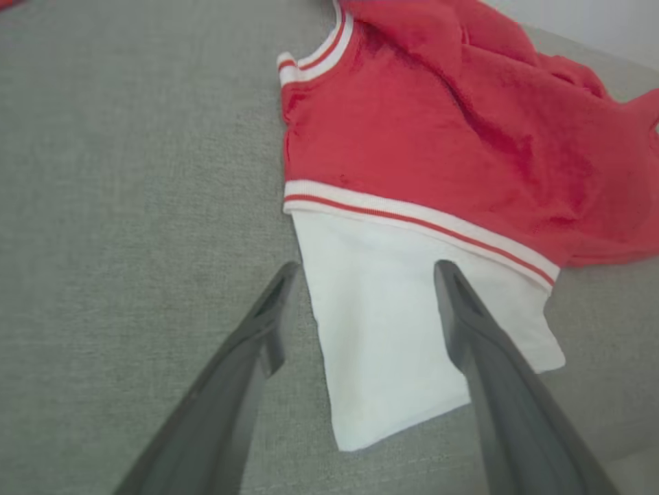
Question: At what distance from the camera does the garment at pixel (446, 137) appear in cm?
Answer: 21.9

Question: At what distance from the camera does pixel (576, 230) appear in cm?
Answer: 20.5

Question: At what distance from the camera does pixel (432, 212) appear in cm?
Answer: 19.2

